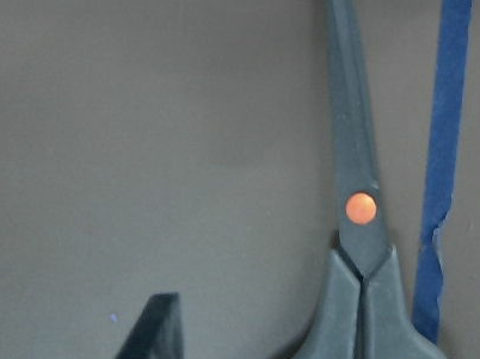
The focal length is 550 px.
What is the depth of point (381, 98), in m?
0.182
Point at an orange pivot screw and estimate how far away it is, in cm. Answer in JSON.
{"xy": [360, 206], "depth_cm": 18.2}
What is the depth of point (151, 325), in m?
0.127
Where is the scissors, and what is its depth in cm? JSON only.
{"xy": [363, 338], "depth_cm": 19.0}
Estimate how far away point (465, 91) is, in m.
0.183
